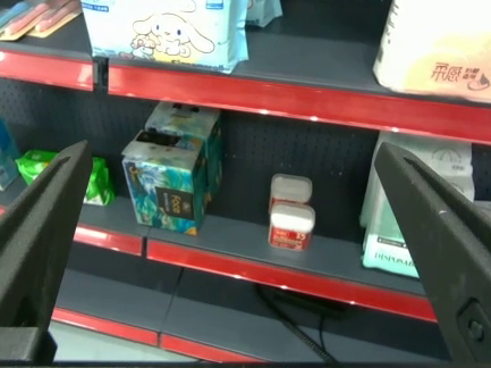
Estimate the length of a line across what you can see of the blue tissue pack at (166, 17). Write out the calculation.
Physical size ≈ 20.3 cm
Edges: (84, 12), (244, 23)
Size in the image = √((244 − 84)² + (23 − 12)²) = 160 px
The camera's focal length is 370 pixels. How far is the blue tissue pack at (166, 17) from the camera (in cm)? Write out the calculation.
Depth = focal length × physical size ÷ size in the image = 370 × 20.3 ÷ 160 = 46.9 cm
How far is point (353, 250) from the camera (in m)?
0.75
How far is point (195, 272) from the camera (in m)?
1.09
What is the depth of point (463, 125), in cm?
43.0
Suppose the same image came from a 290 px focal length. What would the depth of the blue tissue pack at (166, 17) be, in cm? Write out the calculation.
Depth = focal length × physical size ÷ size in the image = 290 × 20.3 ÷ 160 = 36.8 cm
